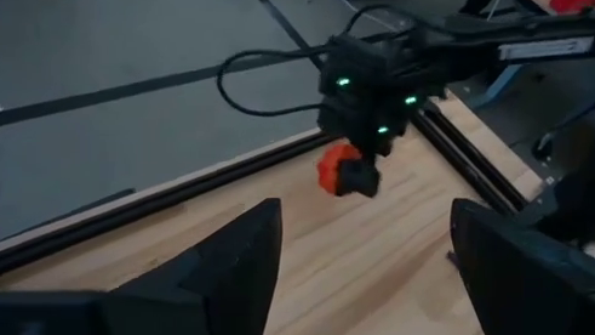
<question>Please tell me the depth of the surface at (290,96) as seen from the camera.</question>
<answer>207.6 centimeters</answer>
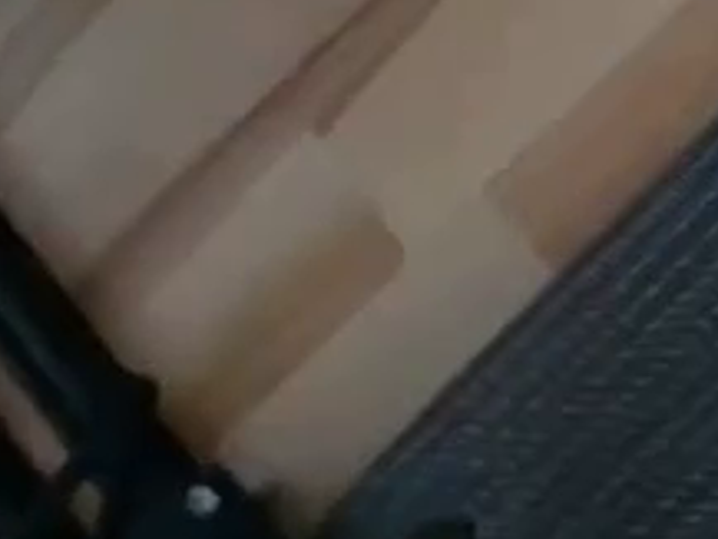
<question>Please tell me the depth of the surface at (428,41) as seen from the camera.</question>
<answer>28.7 centimeters</answer>
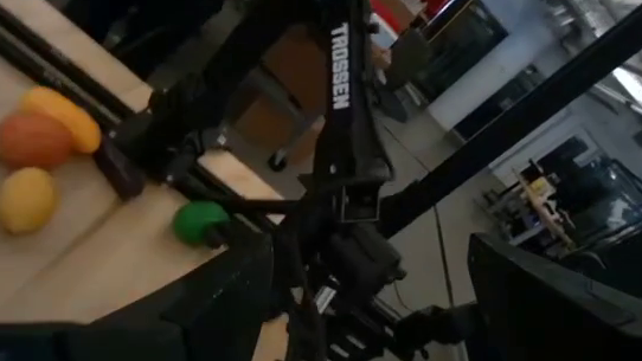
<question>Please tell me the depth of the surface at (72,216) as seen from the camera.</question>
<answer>50.4 centimeters</answer>
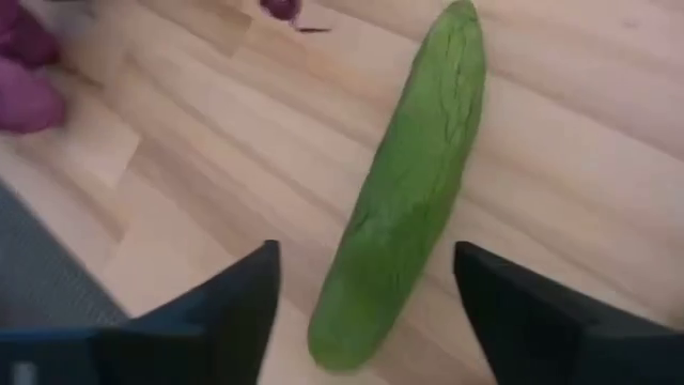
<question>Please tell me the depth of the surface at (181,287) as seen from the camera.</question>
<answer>19.9 centimeters</answer>
